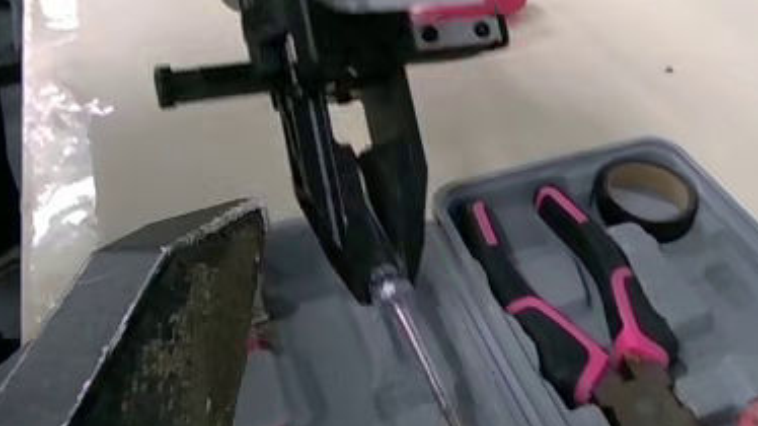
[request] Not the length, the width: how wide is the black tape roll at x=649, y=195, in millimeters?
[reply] I'd put it at 42 mm.
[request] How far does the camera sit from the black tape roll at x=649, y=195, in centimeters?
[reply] Estimated at 33.3 cm.
